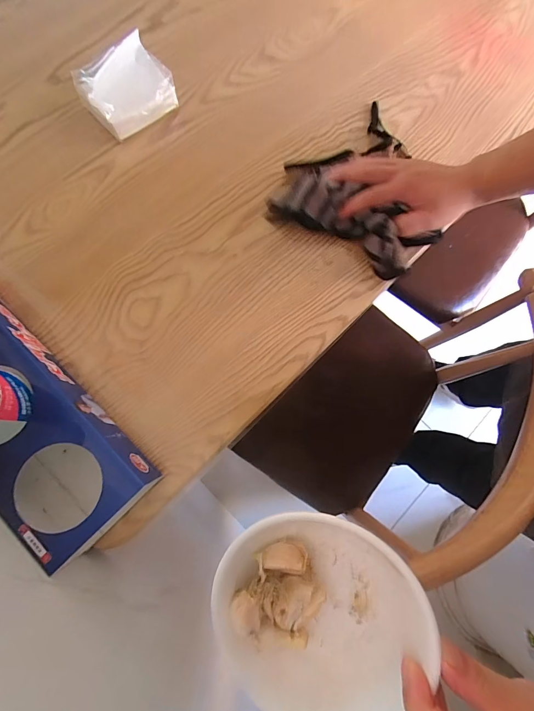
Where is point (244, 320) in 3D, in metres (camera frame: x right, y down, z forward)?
(-0.026, -0.041, 0.410)

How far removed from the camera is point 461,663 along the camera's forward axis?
0.679ft

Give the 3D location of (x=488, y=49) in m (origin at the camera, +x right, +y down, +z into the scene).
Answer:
(0.339, -0.468, 0.531)

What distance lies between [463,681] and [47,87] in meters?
0.764

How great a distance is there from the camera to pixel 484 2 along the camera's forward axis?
550mm

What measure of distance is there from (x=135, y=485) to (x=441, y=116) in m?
0.609

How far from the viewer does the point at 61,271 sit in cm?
42.3

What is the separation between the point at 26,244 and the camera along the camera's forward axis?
0.428 metres

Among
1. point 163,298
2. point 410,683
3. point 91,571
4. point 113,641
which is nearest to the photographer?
point 410,683

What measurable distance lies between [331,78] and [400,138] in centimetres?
13.3

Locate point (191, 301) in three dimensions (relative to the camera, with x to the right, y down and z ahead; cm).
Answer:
(-9.0, -6.4, 41.2)

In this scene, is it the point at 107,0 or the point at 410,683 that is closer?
the point at 410,683

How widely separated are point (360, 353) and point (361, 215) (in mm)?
364

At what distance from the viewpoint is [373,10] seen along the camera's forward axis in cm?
51.0

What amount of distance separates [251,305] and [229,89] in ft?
1.058

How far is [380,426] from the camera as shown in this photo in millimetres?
724

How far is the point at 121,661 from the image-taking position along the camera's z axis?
288 mm

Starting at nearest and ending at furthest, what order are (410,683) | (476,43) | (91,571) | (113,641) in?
(410,683), (113,641), (91,571), (476,43)

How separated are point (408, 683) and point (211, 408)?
26.7cm

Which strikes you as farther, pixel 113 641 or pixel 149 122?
pixel 149 122

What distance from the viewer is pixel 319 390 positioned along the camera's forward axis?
0.723 metres

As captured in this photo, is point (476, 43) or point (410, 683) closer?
point (410, 683)

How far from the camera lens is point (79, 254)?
1.383 ft
